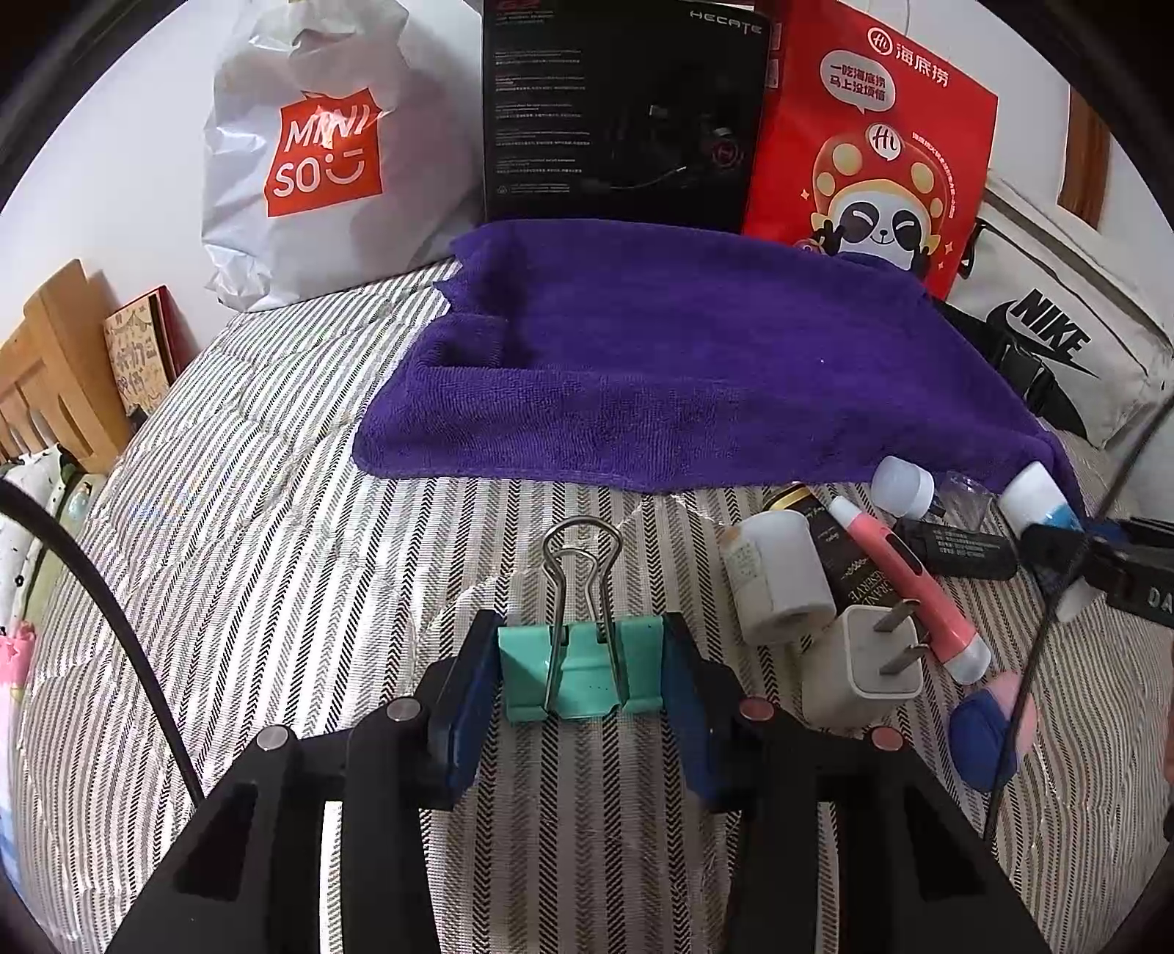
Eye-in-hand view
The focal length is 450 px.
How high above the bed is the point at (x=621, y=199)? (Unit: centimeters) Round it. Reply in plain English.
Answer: It's 5 cm up.
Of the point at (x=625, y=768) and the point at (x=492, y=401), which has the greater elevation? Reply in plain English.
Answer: The point at (x=492, y=401) is higher.
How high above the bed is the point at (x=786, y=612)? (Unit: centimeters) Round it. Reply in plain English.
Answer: Its height is 2 cm.
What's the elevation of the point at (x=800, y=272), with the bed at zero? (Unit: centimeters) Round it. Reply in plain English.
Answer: Its height is 2 cm.
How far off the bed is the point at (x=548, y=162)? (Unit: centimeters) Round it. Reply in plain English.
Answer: It's 8 cm up.
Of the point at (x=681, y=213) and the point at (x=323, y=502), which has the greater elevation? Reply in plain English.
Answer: It's the point at (x=681, y=213).
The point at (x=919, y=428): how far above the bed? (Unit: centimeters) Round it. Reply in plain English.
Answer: Its height is 3 cm.
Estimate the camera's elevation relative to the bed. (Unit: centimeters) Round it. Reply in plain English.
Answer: The camera is at 12 cm.
